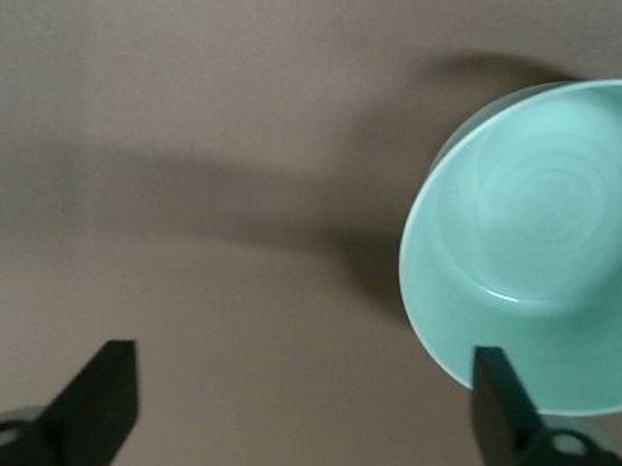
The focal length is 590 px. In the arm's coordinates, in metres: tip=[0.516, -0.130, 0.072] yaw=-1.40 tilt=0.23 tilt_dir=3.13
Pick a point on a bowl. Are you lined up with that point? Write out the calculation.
Bowl: pixel (599, 242)
Where the gripper would land: (325, 248)
Error right in the image ≈ 0.108 m
Error up in the image ≈ 0.005 m
Image right, in the arm's axes = (cos(yaw), sin(yaw)) = (cos(-1.40), sin(-1.40)) = (0.170, -0.985)
Image up, in the arm's axes = (-sin(yaw), cos(yaw)) = (0.985, 0.170)
Move = error right * image right + error up * image up = 0.108 * (0.170, -0.985) + 0.005 * (0.985, 0.170) = (0.023, -0.106) m
New position = tip + move = (0.516, -0.130) + (0.023, -0.106) = (0.539, -0.236) m
Distance to move = sqrt(0.023^2 + (-0.106)^2) = 0.108 m
Lined up (within 0.02 m)? 0.108 >= 0.02, so no
